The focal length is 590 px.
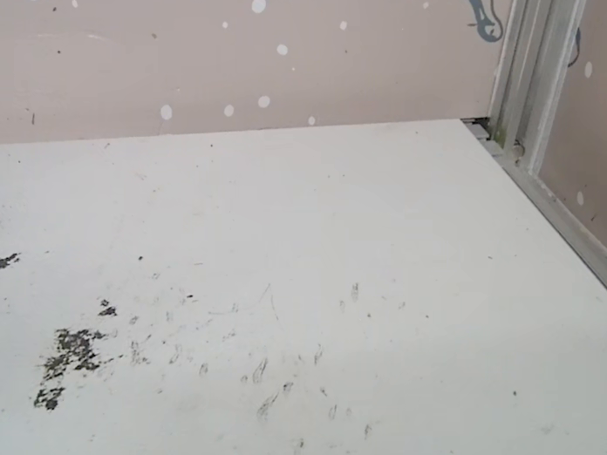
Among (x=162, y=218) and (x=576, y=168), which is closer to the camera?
(x=162, y=218)

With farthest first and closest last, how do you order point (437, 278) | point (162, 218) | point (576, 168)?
point (576, 168)
point (162, 218)
point (437, 278)

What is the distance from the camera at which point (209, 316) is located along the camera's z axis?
295mm

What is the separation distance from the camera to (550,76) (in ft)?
1.60

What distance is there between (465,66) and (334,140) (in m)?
0.14

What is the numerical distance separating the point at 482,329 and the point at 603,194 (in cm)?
20.2

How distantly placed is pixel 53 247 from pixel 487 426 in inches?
9.83

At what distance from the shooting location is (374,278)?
0.33 m

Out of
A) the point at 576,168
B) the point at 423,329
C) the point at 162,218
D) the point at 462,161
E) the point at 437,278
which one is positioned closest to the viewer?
the point at 423,329

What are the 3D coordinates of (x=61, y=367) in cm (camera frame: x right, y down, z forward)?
(-11.2, 6.1, 26.4)

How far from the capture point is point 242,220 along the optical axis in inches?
14.39

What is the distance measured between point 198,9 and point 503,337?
0.31 meters

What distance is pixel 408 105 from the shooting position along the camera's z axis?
1.698ft

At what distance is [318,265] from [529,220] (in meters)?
0.14

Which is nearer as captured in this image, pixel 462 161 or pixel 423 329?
pixel 423 329

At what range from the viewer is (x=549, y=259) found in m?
0.35

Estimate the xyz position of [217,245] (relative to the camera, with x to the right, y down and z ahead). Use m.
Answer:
(-0.050, 0.011, 0.344)

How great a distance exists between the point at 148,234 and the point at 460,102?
0.30m

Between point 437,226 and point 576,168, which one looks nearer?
point 437,226

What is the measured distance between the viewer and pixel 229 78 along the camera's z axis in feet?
1.57

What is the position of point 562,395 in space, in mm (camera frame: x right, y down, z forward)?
(117, 72, 263)

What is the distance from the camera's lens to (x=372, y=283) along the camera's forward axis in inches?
12.63

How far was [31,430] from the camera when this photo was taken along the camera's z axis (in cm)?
23.6
